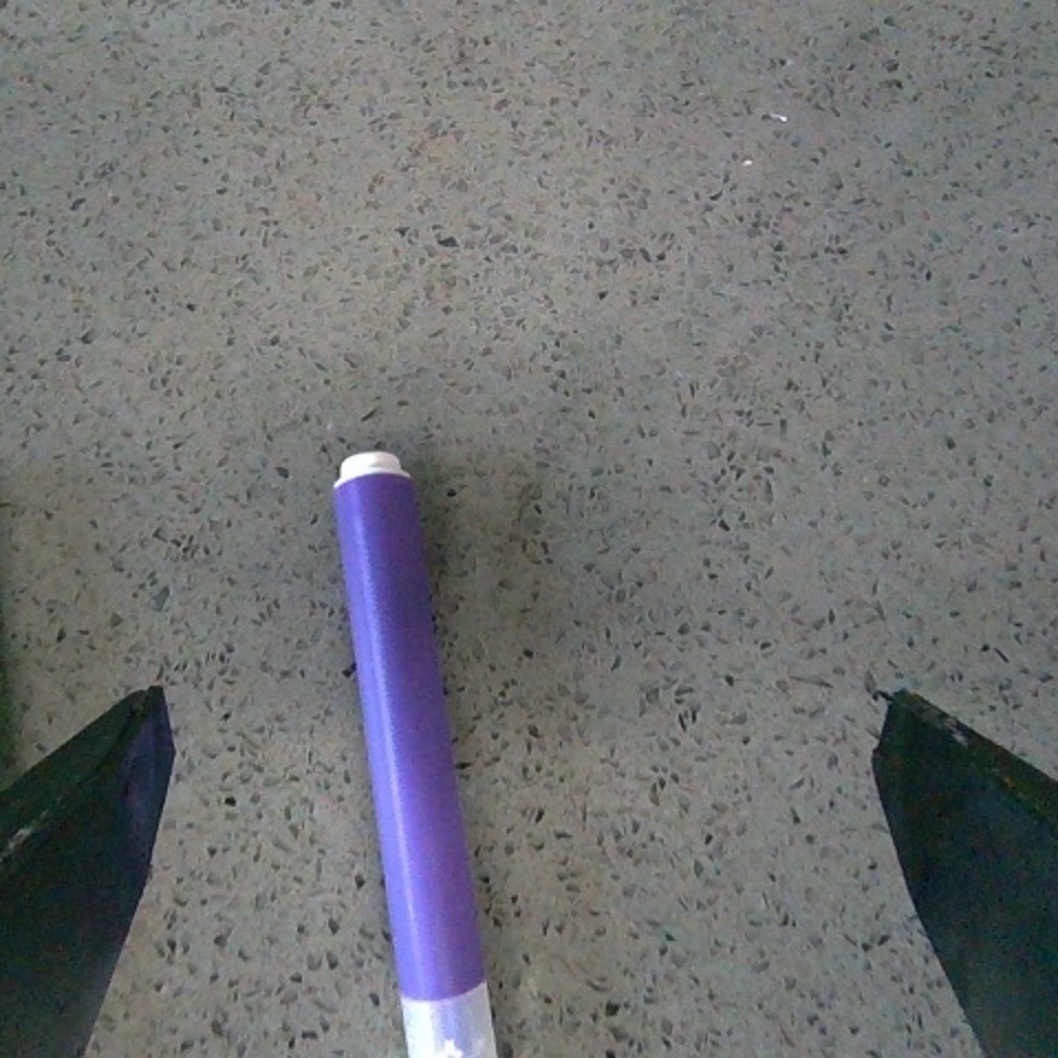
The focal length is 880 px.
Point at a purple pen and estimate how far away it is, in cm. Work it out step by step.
Position in the image: (378, 505)
Endpoints: (371, 763), (449, 752)
Size in pixels = √((449 - 371)² + (763 - 752)²) = 79 px
Physical size ≈ 1.4 cm
Depth = focal length × physical size / size in pixels = 880 × 1.4 / 79 = 15.6 cm
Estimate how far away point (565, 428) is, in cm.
18.2
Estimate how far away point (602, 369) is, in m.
0.186
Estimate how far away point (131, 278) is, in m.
0.192
